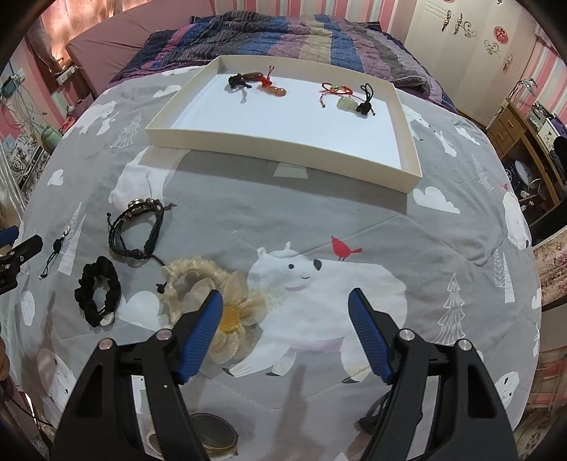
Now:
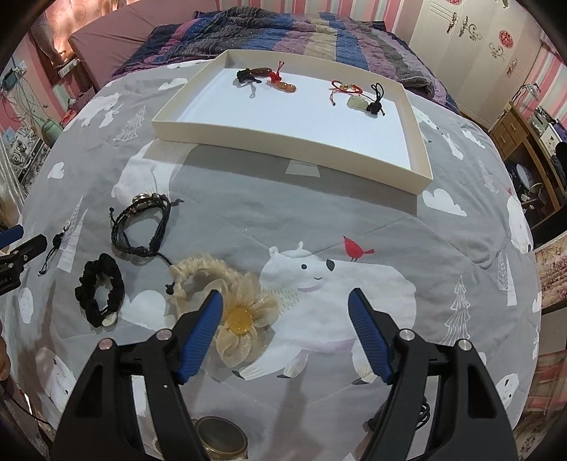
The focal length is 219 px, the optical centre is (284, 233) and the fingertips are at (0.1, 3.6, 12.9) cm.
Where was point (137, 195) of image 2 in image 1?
[132, 200]
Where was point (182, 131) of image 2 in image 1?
[175, 137]
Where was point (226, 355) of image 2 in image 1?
[214, 352]
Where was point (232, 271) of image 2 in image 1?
[221, 271]
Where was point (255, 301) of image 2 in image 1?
[243, 300]
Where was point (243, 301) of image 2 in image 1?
[231, 300]
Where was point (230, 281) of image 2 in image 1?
[219, 280]
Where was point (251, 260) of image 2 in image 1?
[240, 261]
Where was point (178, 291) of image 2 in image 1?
[169, 290]
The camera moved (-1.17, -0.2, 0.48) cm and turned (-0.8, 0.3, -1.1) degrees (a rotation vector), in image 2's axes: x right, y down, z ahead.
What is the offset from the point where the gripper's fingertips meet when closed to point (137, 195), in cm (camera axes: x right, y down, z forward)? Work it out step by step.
Match in image 1: (132, 200)
Lens distortion: too large to triangulate
Depth by eye ≈ 18.0 cm
Right of the camera ≈ -14.6 cm
Down from the camera ≈ -3.7 cm
Offset = (right, down, depth) - fingertips = (-14.6, -3.7, 18.0) - (0.1, 3.6, 12.9) = (-14.7, -7.3, 5.1) cm
Between the fingers? no
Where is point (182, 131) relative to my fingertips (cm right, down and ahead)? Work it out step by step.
Match in image 1: (175, 137)
Lens distortion: too large to triangulate
Depth by eye ≈ 20.8 cm
Right of the camera ≈ -11.4 cm
Down from the camera ≈ -11.5 cm
Offset = (right, down, depth) - fingertips = (-11.4, -11.5, 20.8) - (0.1, 3.6, 12.9) = (-11.5, -15.1, 7.9) cm
Between the fingers? no
